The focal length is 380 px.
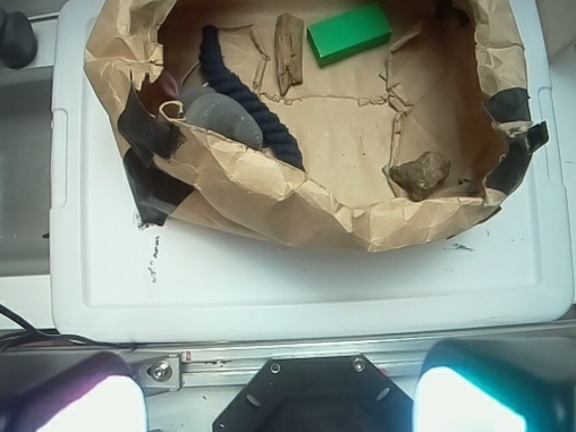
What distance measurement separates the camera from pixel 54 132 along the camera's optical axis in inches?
11.68

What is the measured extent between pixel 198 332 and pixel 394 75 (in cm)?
26.0

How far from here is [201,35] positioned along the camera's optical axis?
1.025 ft

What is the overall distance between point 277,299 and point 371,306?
0.073 meters

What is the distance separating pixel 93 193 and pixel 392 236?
23.3 cm

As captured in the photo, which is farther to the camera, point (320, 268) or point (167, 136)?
point (320, 268)

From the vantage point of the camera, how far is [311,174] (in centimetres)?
30.5

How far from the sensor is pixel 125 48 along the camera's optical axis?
21.1cm

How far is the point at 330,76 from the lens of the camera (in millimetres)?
317

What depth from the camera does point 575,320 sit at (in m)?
0.298

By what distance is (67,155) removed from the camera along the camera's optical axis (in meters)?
0.294

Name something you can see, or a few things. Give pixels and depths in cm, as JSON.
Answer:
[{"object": "basin", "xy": [8, 180], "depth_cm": 29.7}, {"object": "worktop", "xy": [320, 288], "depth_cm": 28.9}, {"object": "green block", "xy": [348, 33], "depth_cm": 30.8}, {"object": "rock", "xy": [423, 174], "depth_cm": 27.5}]

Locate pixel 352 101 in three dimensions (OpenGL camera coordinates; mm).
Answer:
(53, 94, -315)

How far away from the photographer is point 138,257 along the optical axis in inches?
11.33

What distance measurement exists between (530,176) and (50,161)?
396mm

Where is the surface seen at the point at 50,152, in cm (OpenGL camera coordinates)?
(-19.8, 5.4, -29.9)

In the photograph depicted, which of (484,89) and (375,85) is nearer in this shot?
(484,89)

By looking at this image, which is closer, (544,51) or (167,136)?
(167,136)
